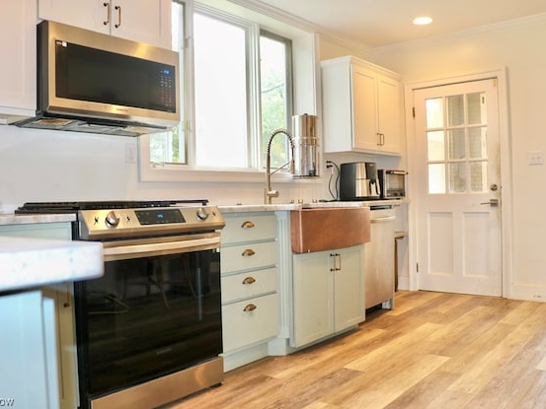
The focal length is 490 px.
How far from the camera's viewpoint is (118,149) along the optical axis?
2.68 metres

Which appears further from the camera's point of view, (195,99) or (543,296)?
(543,296)

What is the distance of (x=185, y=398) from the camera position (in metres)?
2.27

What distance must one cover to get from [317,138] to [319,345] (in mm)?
1492

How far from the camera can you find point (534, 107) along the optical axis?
411 centimetres

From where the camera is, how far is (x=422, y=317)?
11.9ft

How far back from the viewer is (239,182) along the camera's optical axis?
343 centimetres

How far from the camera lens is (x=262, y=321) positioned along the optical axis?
2.70 m

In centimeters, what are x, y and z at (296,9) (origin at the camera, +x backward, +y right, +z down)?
(-376, 18, -150)

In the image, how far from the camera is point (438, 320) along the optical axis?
3539mm

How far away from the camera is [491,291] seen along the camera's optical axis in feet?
14.2

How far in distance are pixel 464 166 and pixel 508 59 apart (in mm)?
979

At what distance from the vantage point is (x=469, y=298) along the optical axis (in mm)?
4291

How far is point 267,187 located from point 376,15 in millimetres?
1769

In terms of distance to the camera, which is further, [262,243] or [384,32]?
[384,32]

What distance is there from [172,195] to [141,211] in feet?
2.97

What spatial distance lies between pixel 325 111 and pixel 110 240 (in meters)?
2.72

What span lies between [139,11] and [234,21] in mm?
1369

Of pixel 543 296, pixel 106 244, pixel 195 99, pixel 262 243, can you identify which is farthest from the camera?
pixel 543 296

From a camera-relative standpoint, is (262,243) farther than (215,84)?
No

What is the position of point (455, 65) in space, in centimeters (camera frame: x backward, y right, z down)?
(-451, 168, -128)

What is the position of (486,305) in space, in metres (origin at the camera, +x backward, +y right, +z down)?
(-4.01, 1.74, 0.82)

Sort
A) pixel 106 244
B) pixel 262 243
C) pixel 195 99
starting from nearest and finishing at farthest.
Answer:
pixel 106 244 → pixel 262 243 → pixel 195 99
